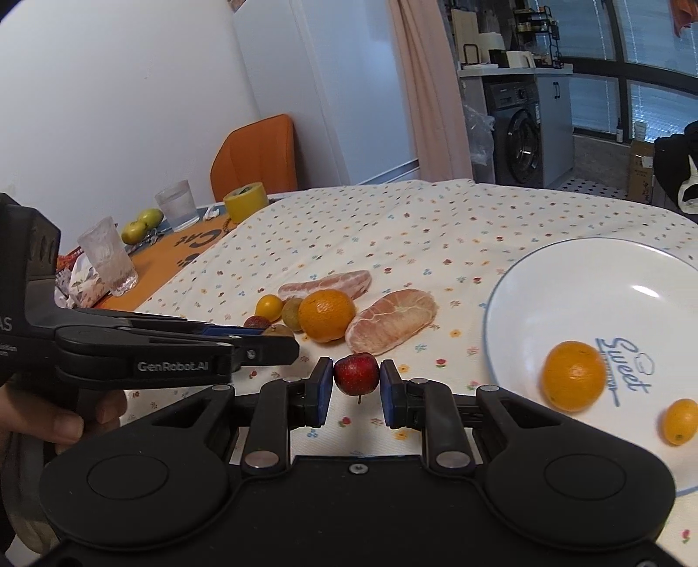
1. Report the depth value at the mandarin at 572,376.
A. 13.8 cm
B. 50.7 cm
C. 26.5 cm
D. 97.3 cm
A
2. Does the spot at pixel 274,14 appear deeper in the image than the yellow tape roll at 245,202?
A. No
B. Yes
B
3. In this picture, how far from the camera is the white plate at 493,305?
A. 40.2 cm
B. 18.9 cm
B
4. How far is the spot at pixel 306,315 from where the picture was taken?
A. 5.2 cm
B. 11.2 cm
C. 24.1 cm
C
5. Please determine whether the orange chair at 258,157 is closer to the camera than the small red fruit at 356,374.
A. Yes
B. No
B
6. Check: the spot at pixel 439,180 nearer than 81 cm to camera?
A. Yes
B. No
B
